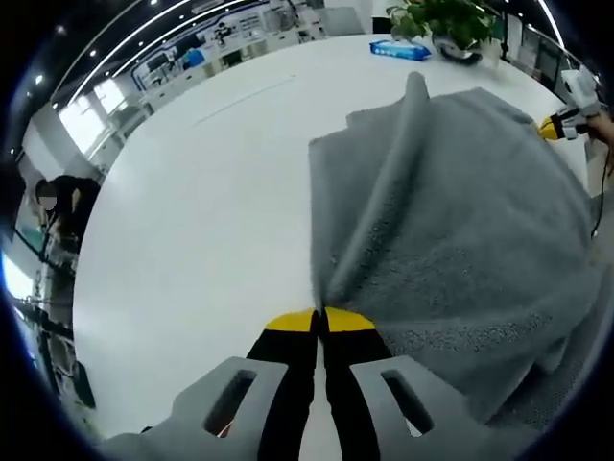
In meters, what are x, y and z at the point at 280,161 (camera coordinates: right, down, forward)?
(-0.036, -0.065, 0.207)

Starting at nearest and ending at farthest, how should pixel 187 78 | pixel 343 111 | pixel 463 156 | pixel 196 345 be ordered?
pixel 196 345 < pixel 463 156 < pixel 343 111 < pixel 187 78

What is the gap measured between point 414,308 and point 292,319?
76 mm

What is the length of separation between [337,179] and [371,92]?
0.673ft

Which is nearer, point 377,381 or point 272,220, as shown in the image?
point 377,381

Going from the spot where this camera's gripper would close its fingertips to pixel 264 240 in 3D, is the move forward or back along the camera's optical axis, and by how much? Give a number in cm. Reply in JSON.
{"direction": "forward", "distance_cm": 3.6}

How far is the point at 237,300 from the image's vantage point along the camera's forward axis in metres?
0.137

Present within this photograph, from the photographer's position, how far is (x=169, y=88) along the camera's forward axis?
1532mm

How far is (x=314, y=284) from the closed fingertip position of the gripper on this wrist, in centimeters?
1.3

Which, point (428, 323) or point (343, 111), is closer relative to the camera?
point (428, 323)

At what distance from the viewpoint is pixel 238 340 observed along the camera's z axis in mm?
120

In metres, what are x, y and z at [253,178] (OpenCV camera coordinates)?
(-0.063, -0.047, 0.201)

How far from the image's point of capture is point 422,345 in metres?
0.095

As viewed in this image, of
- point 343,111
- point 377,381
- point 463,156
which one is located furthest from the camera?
point 343,111

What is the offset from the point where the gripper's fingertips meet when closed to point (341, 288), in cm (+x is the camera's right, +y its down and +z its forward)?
(2.0, -0.8, 0.2)

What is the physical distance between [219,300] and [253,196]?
0.328 ft

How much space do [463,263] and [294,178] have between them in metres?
0.162

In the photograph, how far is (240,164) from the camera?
0.220 metres

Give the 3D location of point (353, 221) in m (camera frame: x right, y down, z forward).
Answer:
(0.029, -0.002, 0.150)

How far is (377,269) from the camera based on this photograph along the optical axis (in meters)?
0.128

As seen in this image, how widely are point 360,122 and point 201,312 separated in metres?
0.250

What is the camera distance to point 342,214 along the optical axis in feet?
0.510

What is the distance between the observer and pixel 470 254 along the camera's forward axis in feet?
0.367

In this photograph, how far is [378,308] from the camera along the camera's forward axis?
4.57 inches

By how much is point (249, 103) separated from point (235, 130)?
101mm

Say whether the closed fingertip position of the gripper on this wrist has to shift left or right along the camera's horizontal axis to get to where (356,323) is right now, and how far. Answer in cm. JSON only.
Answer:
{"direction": "right", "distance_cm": 2.2}

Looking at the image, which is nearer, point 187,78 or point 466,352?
point 466,352
